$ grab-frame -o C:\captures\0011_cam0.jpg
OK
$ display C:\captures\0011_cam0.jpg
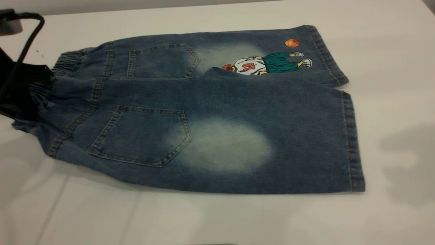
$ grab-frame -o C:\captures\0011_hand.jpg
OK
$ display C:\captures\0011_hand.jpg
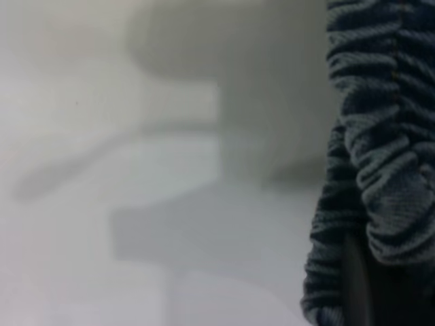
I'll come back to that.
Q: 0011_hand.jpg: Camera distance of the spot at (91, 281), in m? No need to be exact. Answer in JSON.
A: {"value_m": 0.26}
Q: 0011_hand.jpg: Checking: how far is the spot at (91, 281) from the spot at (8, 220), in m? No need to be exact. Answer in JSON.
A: {"value_m": 0.06}
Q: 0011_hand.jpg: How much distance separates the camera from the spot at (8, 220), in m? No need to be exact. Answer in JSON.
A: {"value_m": 0.26}
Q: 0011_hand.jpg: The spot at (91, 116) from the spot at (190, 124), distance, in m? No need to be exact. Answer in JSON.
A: {"value_m": 0.06}
